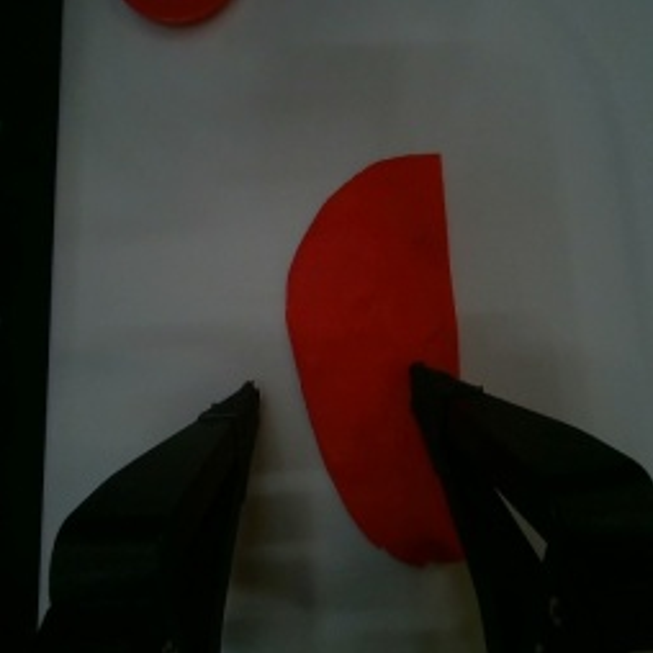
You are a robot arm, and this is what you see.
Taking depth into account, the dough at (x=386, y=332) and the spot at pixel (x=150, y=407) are 9.1 centimetres apart.
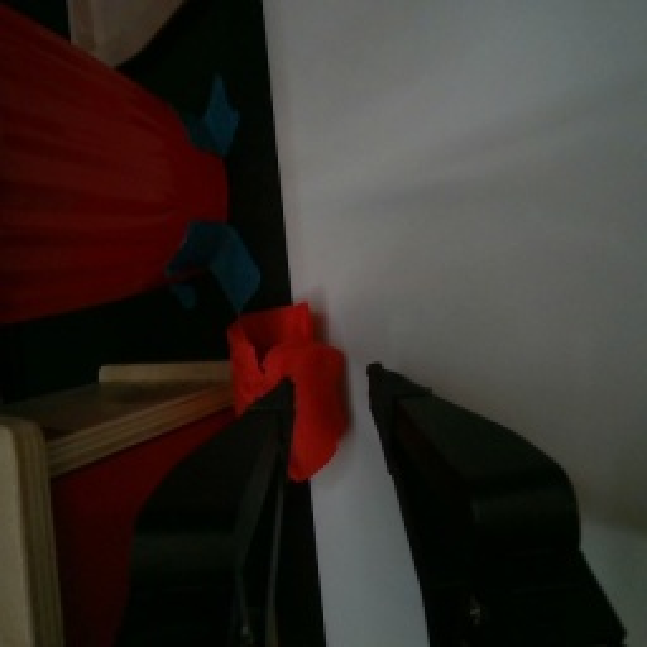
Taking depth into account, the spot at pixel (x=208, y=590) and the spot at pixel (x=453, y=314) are 10.5 centimetres apart.
